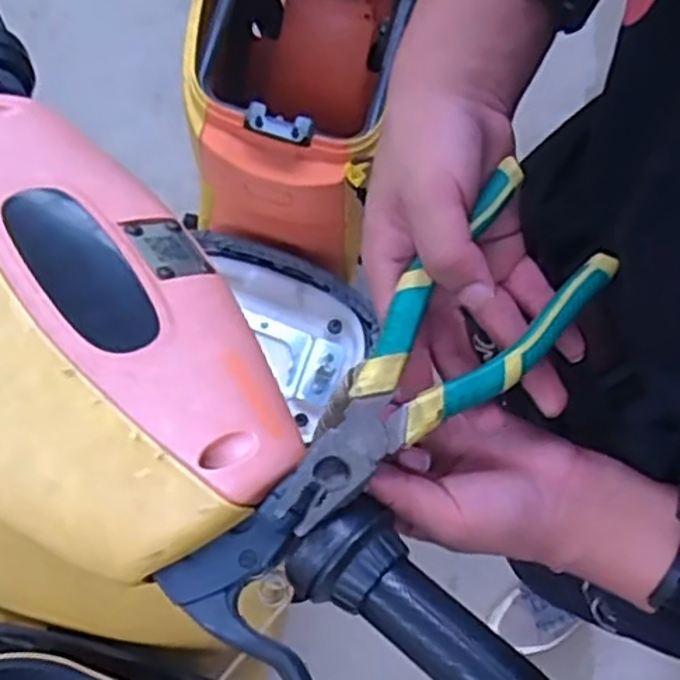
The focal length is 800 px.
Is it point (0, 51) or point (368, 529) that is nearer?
point (368, 529)

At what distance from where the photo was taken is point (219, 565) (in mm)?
380

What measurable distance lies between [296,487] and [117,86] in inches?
56.30

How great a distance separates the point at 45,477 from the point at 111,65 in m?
1.401

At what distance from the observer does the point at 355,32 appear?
1.186 metres

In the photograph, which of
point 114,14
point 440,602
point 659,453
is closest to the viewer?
point 440,602

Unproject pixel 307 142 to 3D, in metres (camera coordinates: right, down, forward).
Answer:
(-0.034, -0.225, 0.975)

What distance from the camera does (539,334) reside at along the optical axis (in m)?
0.375

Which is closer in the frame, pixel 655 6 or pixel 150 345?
pixel 655 6

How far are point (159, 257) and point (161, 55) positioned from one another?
130.5 cm

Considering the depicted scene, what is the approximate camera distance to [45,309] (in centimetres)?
40.9

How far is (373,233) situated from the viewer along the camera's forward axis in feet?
1.260

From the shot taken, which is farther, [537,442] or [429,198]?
[537,442]

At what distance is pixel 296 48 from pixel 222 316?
880 mm

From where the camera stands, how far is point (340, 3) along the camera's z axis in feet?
3.776

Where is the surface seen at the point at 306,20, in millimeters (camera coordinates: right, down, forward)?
(-42, -436, 1186)

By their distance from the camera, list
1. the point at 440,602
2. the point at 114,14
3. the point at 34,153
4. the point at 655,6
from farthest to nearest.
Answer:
1. the point at 114,14
2. the point at 34,153
3. the point at 440,602
4. the point at 655,6

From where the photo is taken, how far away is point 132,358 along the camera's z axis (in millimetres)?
404

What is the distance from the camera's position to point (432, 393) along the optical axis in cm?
36.7

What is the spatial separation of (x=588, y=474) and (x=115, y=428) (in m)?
0.234

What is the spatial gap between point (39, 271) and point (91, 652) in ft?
1.089

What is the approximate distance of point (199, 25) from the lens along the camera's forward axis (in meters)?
0.984

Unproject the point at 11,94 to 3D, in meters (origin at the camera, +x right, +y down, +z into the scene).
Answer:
(-0.194, -0.143, 0.523)
